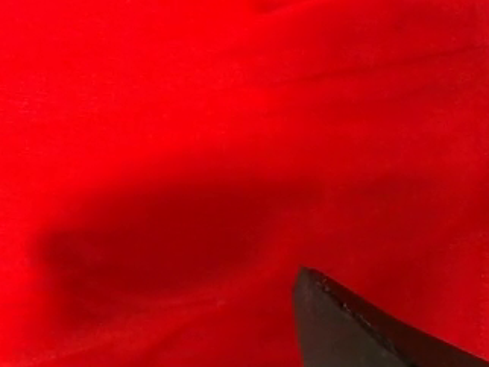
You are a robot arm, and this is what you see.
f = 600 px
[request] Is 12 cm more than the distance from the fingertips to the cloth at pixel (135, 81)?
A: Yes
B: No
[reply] A: Yes
